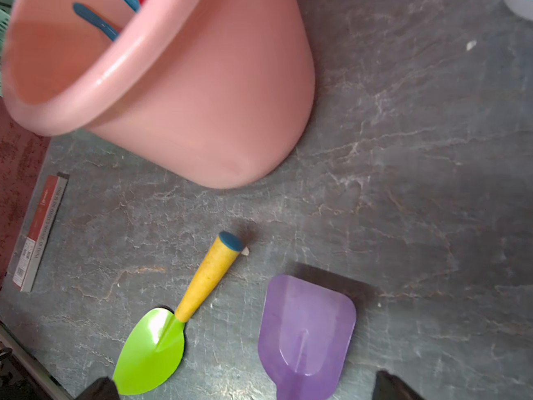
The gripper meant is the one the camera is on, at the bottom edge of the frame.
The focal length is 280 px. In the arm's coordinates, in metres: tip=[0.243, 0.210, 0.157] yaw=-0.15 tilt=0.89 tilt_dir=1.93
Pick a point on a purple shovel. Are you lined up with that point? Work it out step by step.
Purple shovel: pixel (308, 320)
Where the gripper would land if lowered vertically: (335, 355)
Gap right in the image ~ -0.021 m
Gap up in the image ~ 0.023 m
Image right, in the arm's axes = (cos(yaw), sin(yaw)) = (cos(-0.15), sin(-0.15)) = (0.989, -0.149)
Image up, in the arm's axes = (-sin(yaw), cos(yaw)) = (0.149, 0.989)
Move = gap right * image right + gap up * image up = -0.021 * (0.989, -0.149) + 0.023 * (0.149, 0.989) = (-0.017, 0.026) m
Goal = tip + move = (0.243, 0.210) + (-0.017, 0.026) = (0.226, 0.236) m
Length of the move = sqrt((-0.017)**2 + 0.026**2) = 0.031 m
Lined up (within 0.02 m)? 0.031 >= 0.02, so no
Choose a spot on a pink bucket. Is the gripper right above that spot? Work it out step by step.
Pink bucket: pixel (196, 92)
Where the gripper would land if lowered vertically: (335, 355)
Gap right in the image ~ -0.036 m
Gap up in the image ~ 0.138 m
Image right, in the arm's axes = (cos(yaw), sin(yaw)) = (cos(-0.15), sin(-0.15)) = (0.989, -0.149)
Image up, in the arm's axes = (-sin(yaw), cos(yaw)) = (0.149, 0.989)
Move = gap right * image right + gap up * image up = -0.036 * (0.989, -0.149) + 0.138 * (0.149, 0.989) = (-0.015, 0.142) m
Goal = tip + move = (0.243, 0.210) + (-0.015, 0.142) = (0.228, 0.352) m
Length of the move = sqrt((-0.015)**2 + 0.142**2) = 0.143 m
Lined up (within 0.02 m)? 0.143 >= 0.02, so no
